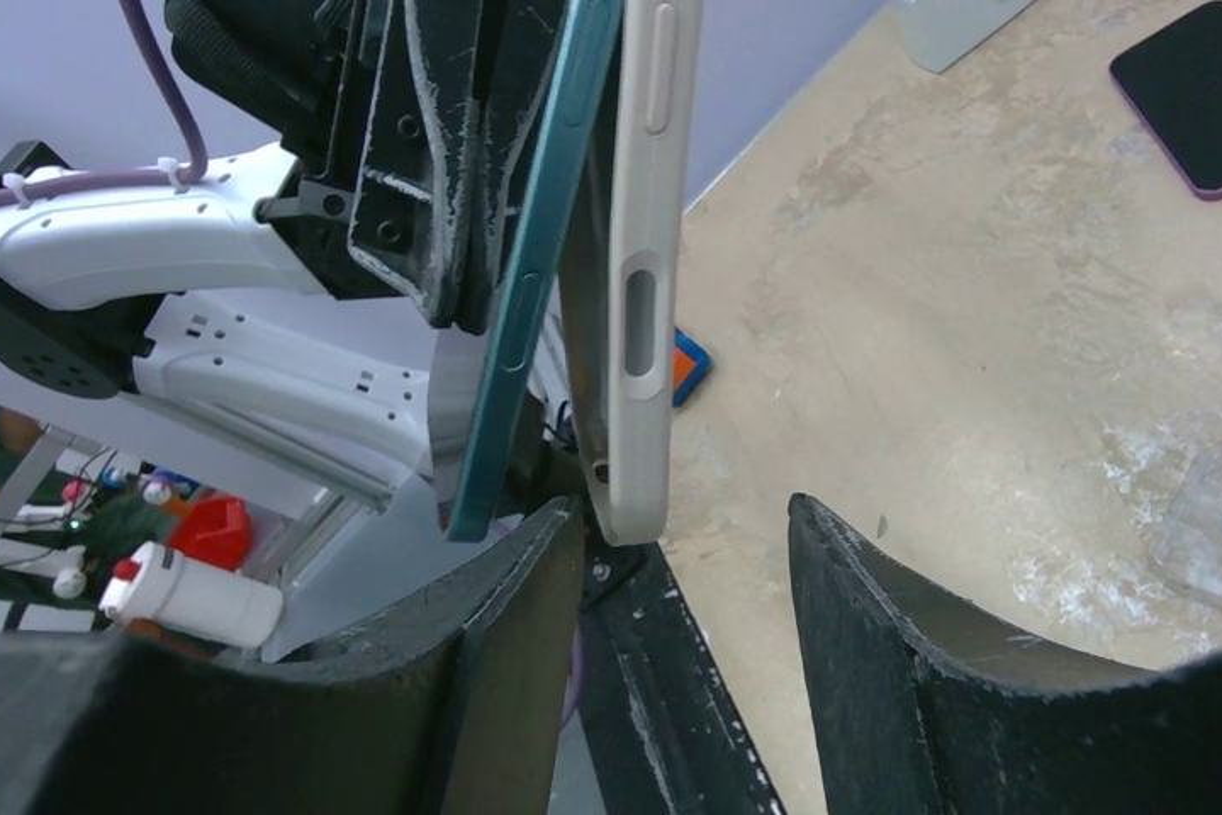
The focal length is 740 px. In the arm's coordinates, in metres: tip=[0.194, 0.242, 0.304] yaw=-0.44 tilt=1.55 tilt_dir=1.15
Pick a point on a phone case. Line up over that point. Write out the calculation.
Phone case: at (644, 257)
Going straight down, the gripper lands at: (677, 548)
Offset right in the picture: about 0.030 m (as if seen from straight overhead; perspective puts the point's pixel left of the landing spot)
Offset up in the picture: about 0.022 m
Picture right, in the arm's axes = (cos(yaw), sin(yaw)) = (cos(-0.44), sin(-0.44)) = (0.905, -0.426)
Picture up, in the arm's axes = (-sin(yaw), cos(yaw)) = (0.426, 0.905)
Move = offset right * picture right + offset up * picture up = 0.030 * (0.905, -0.426) + 0.022 * (0.426, 0.905) = (0.037, 0.007) m
New position = tip + move = (0.194, 0.242) + (0.037, 0.007) = (0.231, 0.249) m
Distance to move = sqrt(0.037^2 + 0.007^2) = 0.038 m
Lined up to begin with (within 0.02 m)? 0.038 >= 0.02, so no
